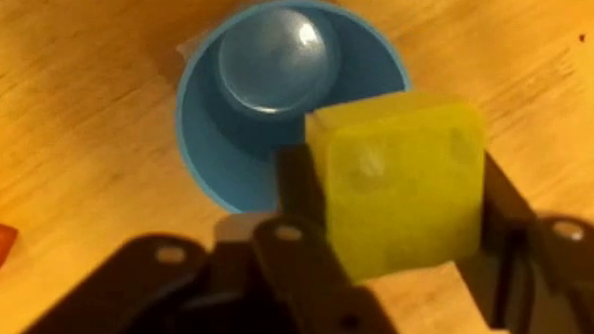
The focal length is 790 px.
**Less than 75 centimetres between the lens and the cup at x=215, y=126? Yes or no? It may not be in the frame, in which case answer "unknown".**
Yes

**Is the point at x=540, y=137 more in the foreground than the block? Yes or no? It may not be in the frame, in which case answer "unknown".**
No

